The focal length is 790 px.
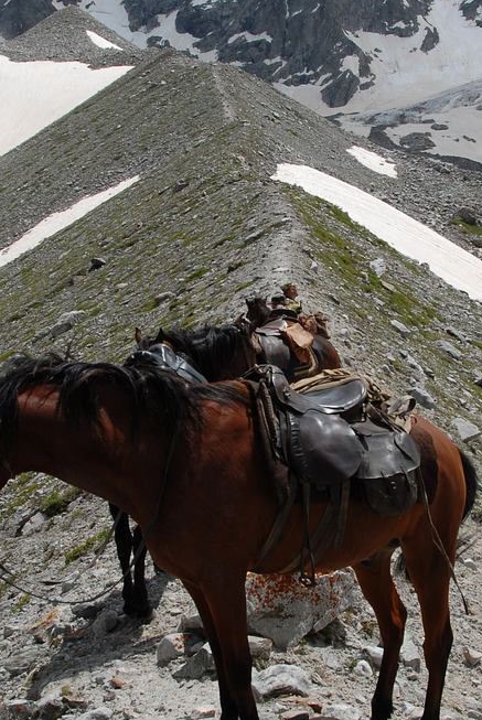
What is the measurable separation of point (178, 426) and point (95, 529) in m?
5.19

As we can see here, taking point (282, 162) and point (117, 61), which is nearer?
point (282, 162)

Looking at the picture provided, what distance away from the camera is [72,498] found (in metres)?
10.9

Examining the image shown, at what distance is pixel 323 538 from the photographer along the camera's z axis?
5.49m

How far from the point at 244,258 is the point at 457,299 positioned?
8.57m

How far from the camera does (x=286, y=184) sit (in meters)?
22.8

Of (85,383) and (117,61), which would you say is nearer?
(85,383)

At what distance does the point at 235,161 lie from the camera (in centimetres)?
2553

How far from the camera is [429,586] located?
6231 mm

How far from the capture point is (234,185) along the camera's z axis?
75.6ft

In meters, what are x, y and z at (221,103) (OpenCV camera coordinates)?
(-0.86, -11.24, 34.03)

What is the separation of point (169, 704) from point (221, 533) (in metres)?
1.90

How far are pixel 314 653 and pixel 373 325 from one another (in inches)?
350

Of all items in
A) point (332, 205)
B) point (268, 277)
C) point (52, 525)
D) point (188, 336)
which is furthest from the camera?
point (332, 205)

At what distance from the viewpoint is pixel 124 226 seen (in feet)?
80.6

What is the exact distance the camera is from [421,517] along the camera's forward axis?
20.2 ft

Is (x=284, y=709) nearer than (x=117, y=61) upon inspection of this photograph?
Yes

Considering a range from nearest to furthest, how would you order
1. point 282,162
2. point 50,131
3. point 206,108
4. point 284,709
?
point 284,709, point 282,162, point 206,108, point 50,131

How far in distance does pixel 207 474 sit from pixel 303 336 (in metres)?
3.61

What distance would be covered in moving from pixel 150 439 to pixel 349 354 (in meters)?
7.87

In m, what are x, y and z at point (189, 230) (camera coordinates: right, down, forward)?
(-1.35, -3.41, 20.74)

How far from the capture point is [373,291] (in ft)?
57.3

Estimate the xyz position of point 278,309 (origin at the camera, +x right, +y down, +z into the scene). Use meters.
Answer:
(0.44, -0.60, 9.12)
